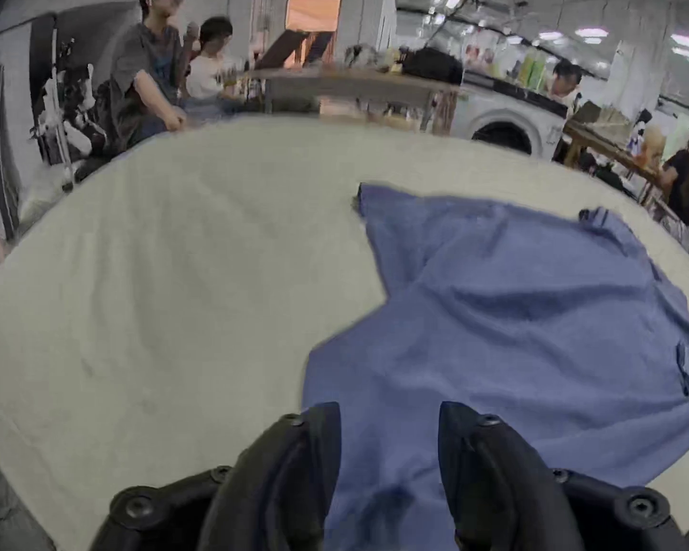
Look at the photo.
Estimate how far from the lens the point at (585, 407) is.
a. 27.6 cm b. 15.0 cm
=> b
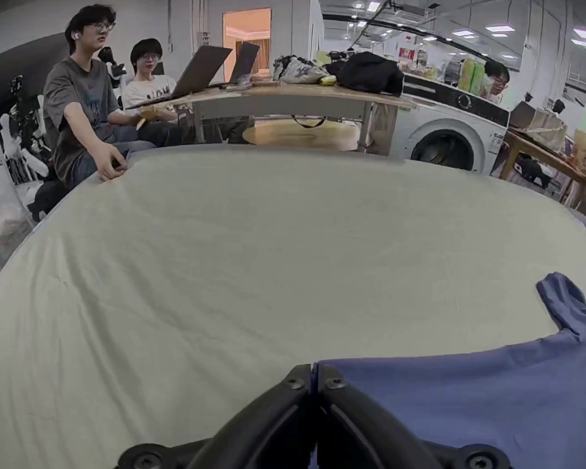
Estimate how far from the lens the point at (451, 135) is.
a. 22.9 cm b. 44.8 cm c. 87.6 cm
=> c
